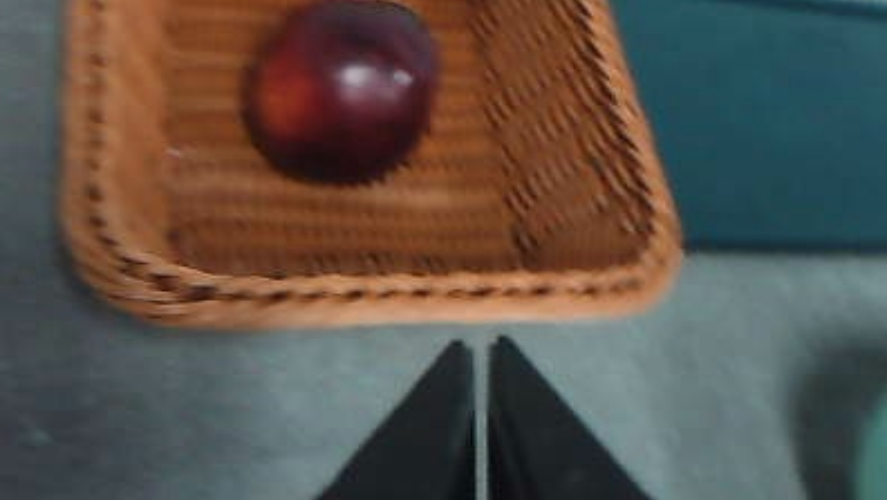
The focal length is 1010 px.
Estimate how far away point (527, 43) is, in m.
0.412
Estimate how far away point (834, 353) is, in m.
0.432
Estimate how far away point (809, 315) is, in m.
0.438
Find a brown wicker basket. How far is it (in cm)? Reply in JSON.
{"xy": [527, 211], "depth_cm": 38.7}
